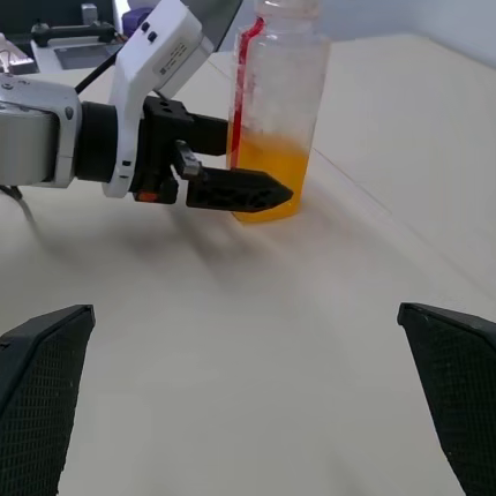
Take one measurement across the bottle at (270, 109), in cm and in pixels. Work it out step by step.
Actual size ≈ 5.9 cm
Opposite edges: (233, 106), (318, 115)
Size in pixels = √((318 − 233)² + (115 − 106)²) = 85 px
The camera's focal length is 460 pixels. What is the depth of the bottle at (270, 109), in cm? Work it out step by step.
Depth = focal length × actual size / size in pixels = 460 × 5.9 / 85 = 31.9 cm
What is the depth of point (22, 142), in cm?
25.7
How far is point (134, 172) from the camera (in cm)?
28.6
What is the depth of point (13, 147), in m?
0.256
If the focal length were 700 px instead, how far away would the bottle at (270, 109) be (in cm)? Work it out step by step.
Depth = focal length × actual size / size in pixels = 700 × 5.9 / 85 = 48.6 cm
